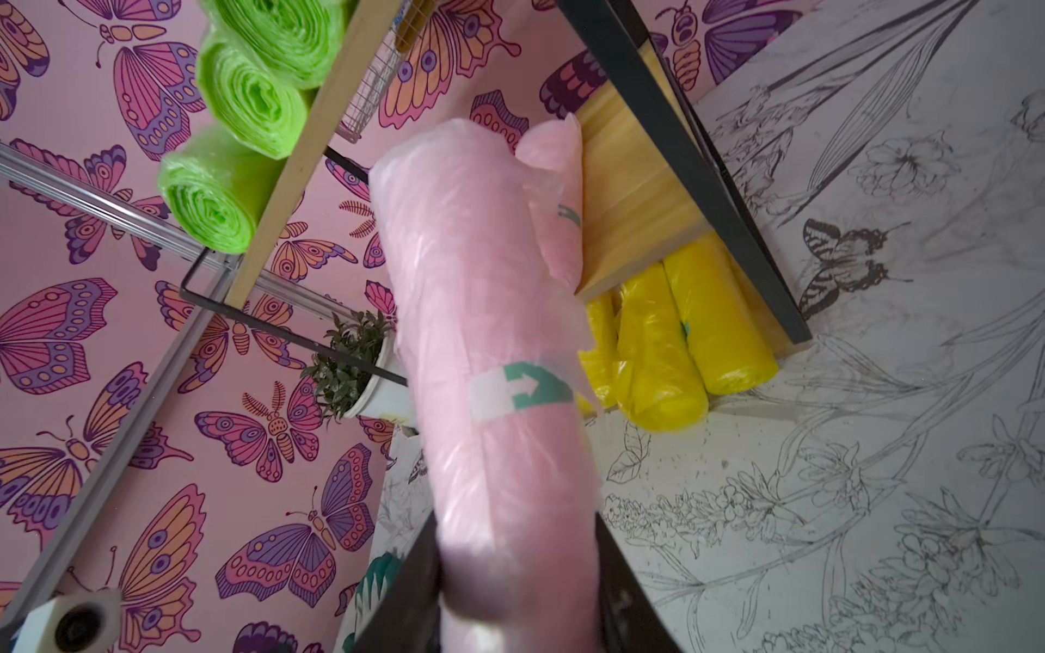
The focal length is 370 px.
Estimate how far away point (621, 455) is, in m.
0.369
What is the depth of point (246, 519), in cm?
61.4
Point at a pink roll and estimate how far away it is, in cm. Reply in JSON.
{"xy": [491, 336], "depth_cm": 8.4}
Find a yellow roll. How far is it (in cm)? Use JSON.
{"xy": [731, 352], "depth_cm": 28.1}
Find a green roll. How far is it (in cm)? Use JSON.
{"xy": [215, 182], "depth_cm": 19.3}
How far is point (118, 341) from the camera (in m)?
0.595
